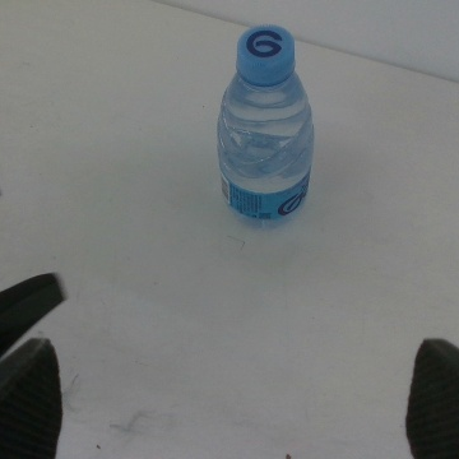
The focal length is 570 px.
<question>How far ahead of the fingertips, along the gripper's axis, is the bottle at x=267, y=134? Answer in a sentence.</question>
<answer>The forward offset of the bottle at x=267, y=134 from the gripper's fingertips along the gripper's axis is 10.0 in.</answer>
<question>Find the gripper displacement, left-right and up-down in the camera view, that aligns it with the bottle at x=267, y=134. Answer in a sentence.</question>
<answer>In the plane perpendicular to the gripper's axis, the tool must move to align with the bottle at x=267, y=134 by 1.3 in to the right and 0.2 in up.</answer>
